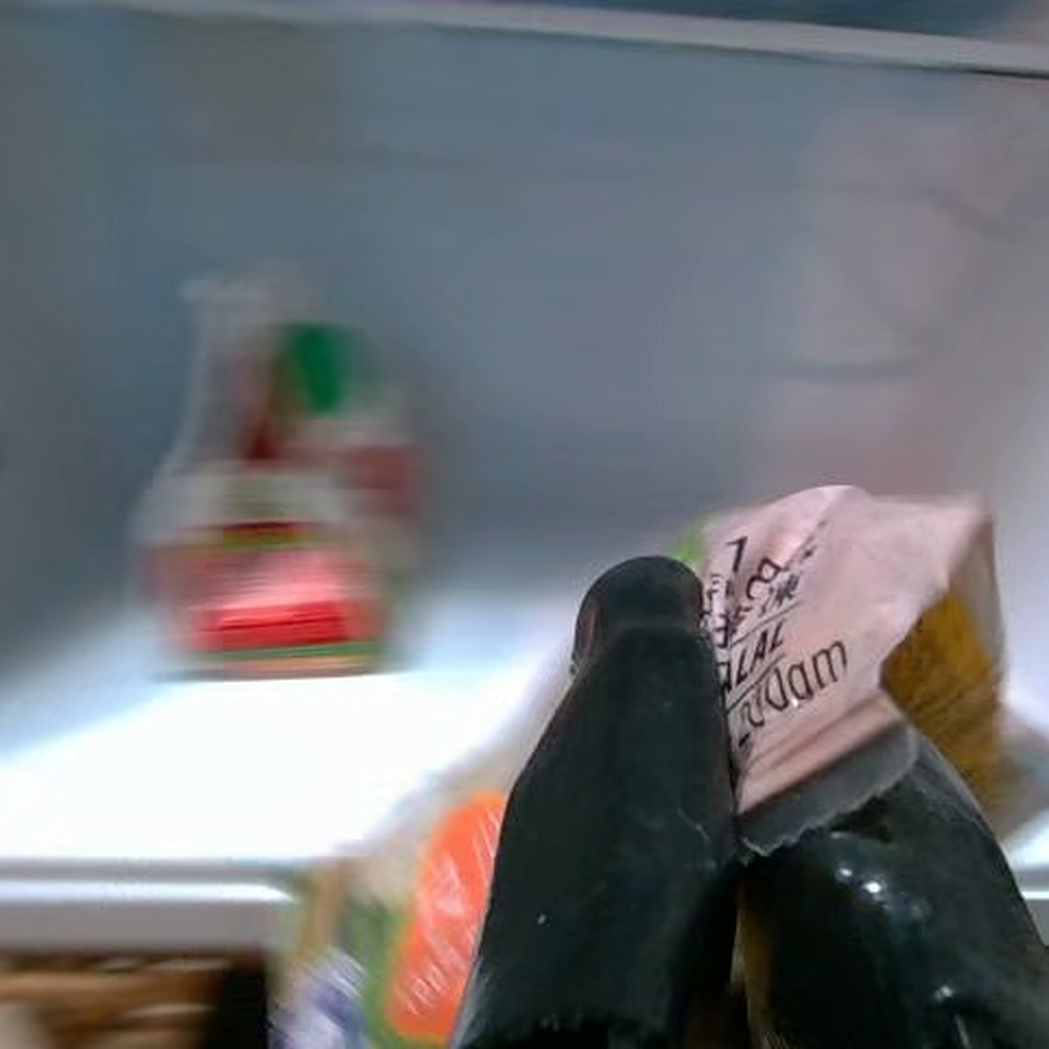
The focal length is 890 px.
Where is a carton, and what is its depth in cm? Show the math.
Location: (272, 514)
Edge pixels: (244, 679), (325, 323)
Size in pixels = sqrt((325 - 244)^2 + (679 - 323)^2) = 365 px
Real size: about 11.5 cm
Depth = focal length * real size / size in pixels = 890 * 11.5 / 365 = 28.0 cm
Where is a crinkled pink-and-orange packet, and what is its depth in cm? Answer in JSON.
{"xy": [844, 630], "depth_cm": 6.8}
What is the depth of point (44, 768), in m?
0.247
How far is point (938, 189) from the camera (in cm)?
30.9
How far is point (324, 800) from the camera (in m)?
0.244
